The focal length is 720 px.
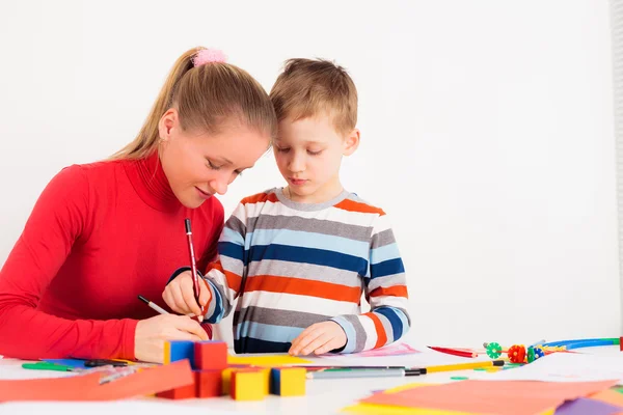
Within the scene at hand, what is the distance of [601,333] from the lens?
2.44m

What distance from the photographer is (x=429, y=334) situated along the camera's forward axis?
2193 mm

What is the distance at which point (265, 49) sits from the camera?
198 cm

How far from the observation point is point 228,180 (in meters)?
1.27

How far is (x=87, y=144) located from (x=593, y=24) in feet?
5.66

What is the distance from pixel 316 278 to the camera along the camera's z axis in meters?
1.34

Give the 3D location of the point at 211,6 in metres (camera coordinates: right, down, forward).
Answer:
(-0.27, -0.54, 1.93)

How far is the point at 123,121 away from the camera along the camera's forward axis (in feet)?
5.78

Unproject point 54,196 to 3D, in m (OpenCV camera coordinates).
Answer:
(-0.43, -0.02, 1.21)

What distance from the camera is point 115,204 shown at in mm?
1310

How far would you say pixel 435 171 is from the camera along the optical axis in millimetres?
2199

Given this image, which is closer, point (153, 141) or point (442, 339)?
point (153, 141)

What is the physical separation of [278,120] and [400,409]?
2.44ft

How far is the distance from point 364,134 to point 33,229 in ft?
3.81

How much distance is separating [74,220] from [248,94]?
369mm

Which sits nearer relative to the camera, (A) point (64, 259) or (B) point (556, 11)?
(A) point (64, 259)

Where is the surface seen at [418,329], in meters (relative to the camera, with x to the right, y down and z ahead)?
(0.33, 0.37, 2.18)

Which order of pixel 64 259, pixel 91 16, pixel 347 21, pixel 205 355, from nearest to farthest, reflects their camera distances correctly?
pixel 205 355 → pixel 64 259 → pixel 91 16 → pixel 347 21

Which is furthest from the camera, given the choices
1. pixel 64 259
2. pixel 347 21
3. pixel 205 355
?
pixel 347 21

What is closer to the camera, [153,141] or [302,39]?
[153,141]

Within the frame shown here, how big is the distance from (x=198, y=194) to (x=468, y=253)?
3.93 ft

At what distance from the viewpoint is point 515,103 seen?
2328 mm

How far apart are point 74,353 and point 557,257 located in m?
1.77
